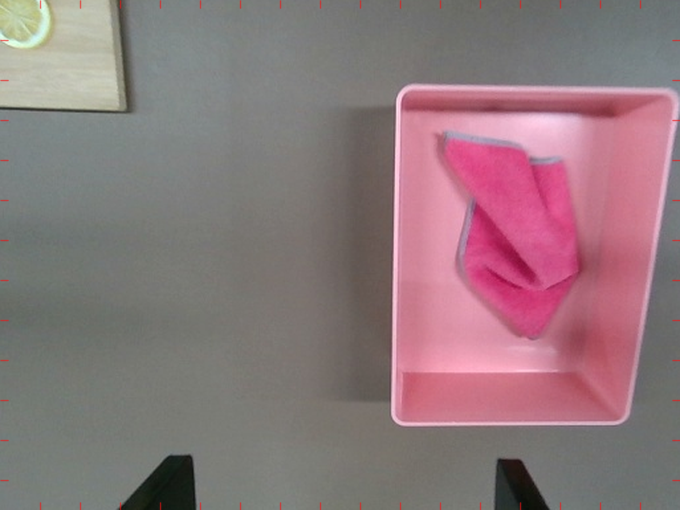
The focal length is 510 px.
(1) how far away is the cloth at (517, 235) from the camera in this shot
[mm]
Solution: around 527 mm
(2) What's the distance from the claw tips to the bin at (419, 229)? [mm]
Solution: around 418 mm
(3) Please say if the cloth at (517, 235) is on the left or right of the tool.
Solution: right
